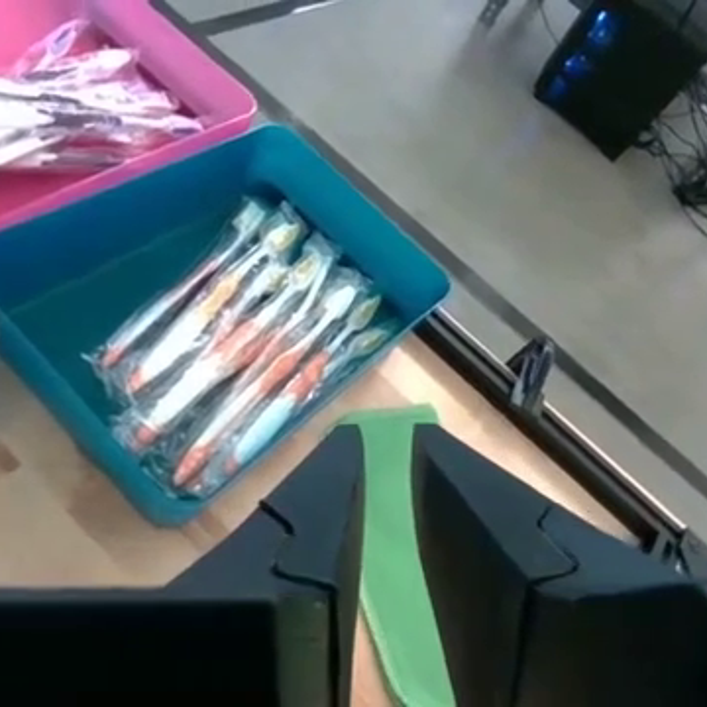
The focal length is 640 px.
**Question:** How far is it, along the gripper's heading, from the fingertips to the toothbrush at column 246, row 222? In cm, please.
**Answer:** 38.7 cm forward.

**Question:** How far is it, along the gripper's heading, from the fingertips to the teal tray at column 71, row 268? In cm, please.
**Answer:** 30.1 cm forward.

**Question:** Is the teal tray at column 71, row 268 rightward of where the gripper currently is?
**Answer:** no

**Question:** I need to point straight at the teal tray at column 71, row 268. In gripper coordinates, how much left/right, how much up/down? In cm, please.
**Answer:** Shift 18.3 cm to the left and 4.0 cm down.

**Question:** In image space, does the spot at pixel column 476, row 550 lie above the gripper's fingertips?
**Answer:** No.

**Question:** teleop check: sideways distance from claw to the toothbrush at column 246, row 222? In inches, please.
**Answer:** I'd say 3.3 in to the left.

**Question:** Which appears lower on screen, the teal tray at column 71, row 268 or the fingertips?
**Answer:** In the image, the fingertips appear lower than the teal tray at column 71, row 268.

